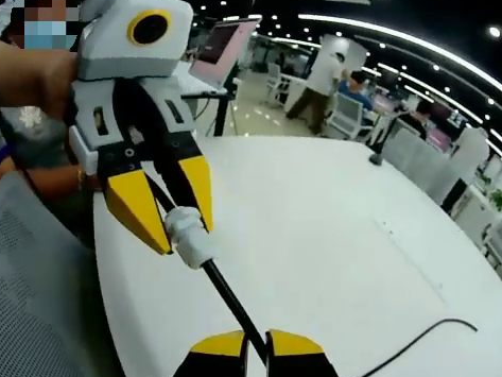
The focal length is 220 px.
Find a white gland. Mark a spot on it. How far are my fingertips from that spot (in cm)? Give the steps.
Where the fingertips would meet: at (255, 324), depth ≈ 12.5 cm
White gland: at (184, 229), depth ≈ 11.4 cm
Forward = object depth − fingertip depth = 11.4 − 12.5 = -1.1 cm
Right of the fingertips ≈ -3.8 cm
Down from the fingertips ≈ -5.8 cm
Straight-line distance = √(forward² + right² + down²) = √((-1.1)² + (-3.8)² + (-5.8)²) = 7.0 cm
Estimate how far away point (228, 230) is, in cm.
37.3
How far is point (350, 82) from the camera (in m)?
2.128
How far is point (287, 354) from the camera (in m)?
0.077
